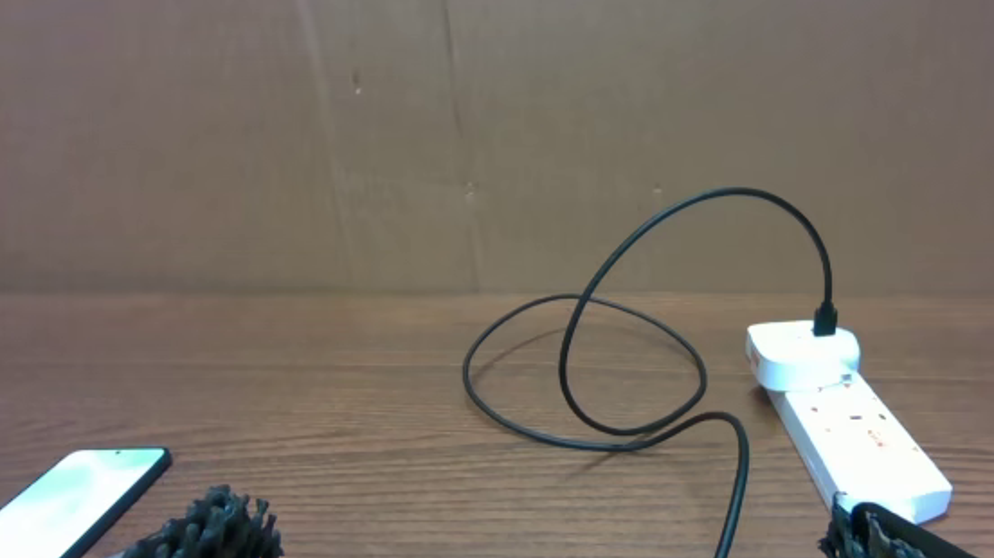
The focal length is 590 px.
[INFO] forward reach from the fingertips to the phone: 19 cm
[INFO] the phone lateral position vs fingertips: left 31 cm
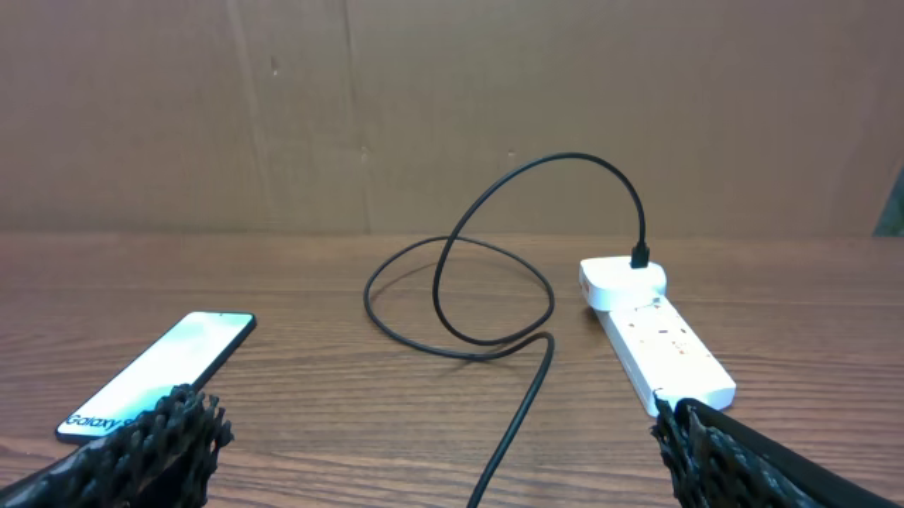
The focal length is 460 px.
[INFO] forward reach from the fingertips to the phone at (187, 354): 25 cm
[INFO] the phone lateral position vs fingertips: left 23 cm
